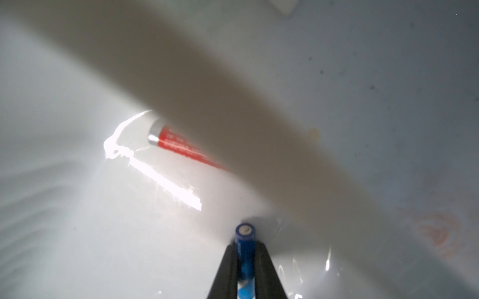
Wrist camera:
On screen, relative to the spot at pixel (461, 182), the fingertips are lower.
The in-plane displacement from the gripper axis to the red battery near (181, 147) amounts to 27 mm to the left and 56 mm up.
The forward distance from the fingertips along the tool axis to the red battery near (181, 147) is 6 mm.
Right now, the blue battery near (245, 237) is 17 mm from the gripper tips.
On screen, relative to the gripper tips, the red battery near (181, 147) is higher.
